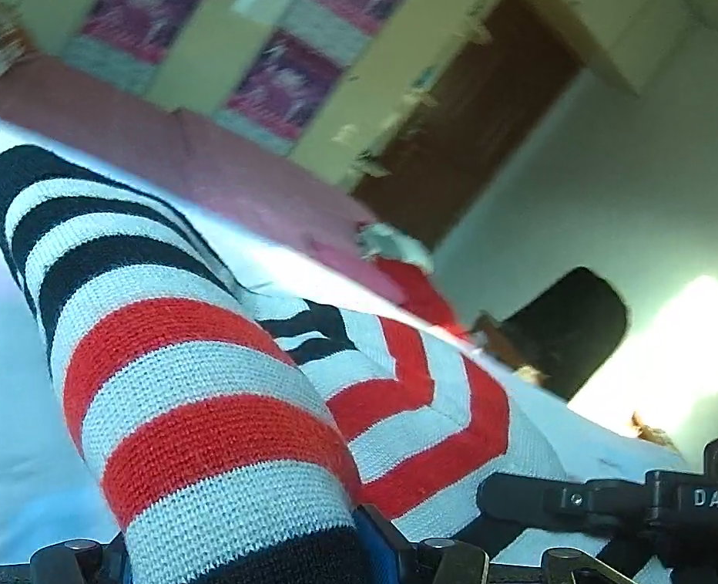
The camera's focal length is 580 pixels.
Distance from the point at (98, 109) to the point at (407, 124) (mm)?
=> 2322 millimetres
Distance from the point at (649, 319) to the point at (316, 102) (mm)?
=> 2127 millimetres
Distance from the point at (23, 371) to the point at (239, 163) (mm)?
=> 1602 millimetres
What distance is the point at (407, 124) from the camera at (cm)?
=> 356.8 centimetres
